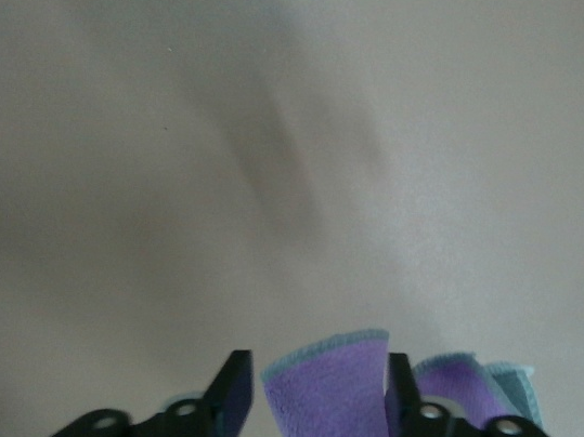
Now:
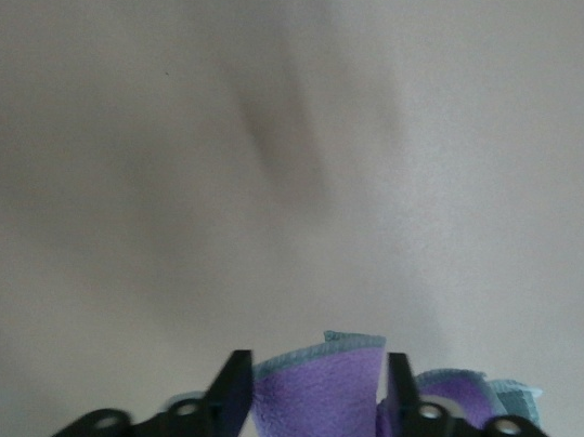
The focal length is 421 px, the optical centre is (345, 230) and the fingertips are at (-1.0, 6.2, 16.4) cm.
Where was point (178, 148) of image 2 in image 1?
[177, 195]
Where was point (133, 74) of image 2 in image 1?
[133, 132]
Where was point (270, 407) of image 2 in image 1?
[287, 399]
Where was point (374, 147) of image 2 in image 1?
[361, 175]
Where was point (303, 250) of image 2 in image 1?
[304, 278]
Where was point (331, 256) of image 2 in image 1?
[331, 282]
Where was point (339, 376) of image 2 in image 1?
[349, 365]
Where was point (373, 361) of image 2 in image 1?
[379, 351]
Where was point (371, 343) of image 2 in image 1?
[375, 335]
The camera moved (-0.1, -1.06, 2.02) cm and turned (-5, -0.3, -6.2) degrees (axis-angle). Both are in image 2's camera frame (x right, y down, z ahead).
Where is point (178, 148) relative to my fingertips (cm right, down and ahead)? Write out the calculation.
Match in image 1: (177, 195)
Lens distortion: small
Without the rotation = (177, 195) rotated by (5, 0.3, 6.2) degrees = (184, 140)
Shift in y = 140 - 148 = -8 px, too small to triangulate
Estimated depth: about 32.7 cm
Right of the camera = (x - centre x) * depth / focal length = (178 - 345) * 32.7 / 421 = -13.0 cm
Down from the camera = (y - centre y) * depth / focal length = (148 - 230) * 32.7 / 421 = -6.4 cm
From the fingertips = (right, down, depth) - fingertips = (-13.0, -6.4, 32.7) - (-1.0, 6.2, 16.4) = (-12.0, -12.6, 16.3) cm
Is that point where the fingertips would close? no
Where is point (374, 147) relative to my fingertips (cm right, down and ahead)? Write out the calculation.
Match in image 1: (361, 175)
Lens distortion: small
Without the rotation = (361, 175) rotated by (5, 0.3, 6.2) degrees = (371, 139)
Shift in y = 139 - 147 = -8 px, too small to triangulate
Estimated depth: about 33.3 cm
Right of the camera = (x - centre x) * depth / focal length = (374 - 345) * 33.3 / 421 = 2.3 cm
Down from the camera = (y - centre y) * depth / focal length = (147 - 230) * 33.3 / 421 = -6.6 cm
From the fingertips = (right, down, depth) - fingertips = (2.3, -6.6, 33.3) - (-1.0, 6.2, 16.4) = (3.3, -12.8, 16.9) cm
Is that point where the fingertips would close? no
